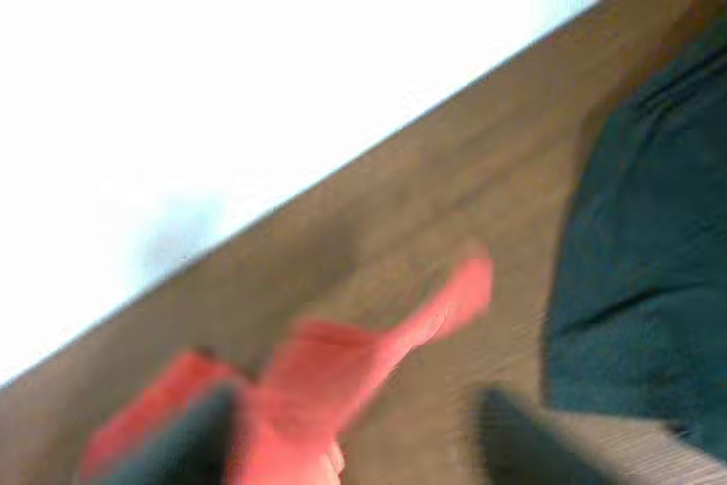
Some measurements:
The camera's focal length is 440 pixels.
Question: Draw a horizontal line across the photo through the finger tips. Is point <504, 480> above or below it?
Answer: Point <504, 480> appears below the finger tips in the photo.

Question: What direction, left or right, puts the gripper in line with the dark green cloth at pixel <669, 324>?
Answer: Easy: right.

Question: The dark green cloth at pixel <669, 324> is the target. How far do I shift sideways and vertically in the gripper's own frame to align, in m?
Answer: It's 0.217 meters right and 0.106 meters down.

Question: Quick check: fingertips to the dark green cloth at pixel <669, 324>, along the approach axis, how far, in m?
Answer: The dark green cloth at pixel <669, 324>: 0.179 meters.

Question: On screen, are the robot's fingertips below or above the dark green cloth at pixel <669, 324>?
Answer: In the photo, the robot's fingertips are below the dark green cloth at pixel <669, 324>.

